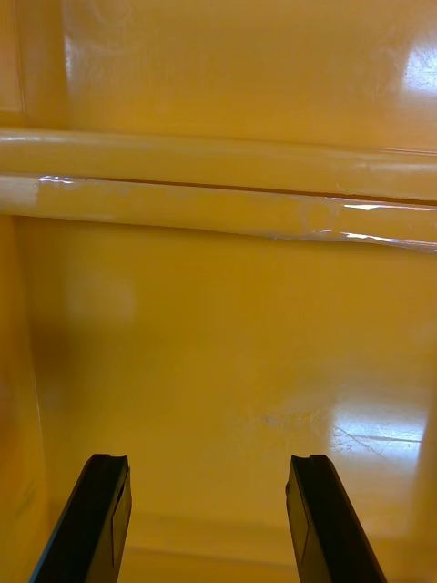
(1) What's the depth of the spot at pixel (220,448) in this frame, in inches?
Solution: Approx. 9.6 inches.
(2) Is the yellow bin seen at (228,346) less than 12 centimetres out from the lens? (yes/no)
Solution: No.
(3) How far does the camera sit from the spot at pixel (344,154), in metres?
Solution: Approx. 0.123 metres.
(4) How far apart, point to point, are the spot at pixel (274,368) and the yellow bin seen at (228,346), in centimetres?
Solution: Approx. 3.2 centimetres.
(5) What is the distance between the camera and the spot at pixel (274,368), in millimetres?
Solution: Approx. 222 millimetres.
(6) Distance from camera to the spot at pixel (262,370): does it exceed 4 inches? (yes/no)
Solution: Yes.
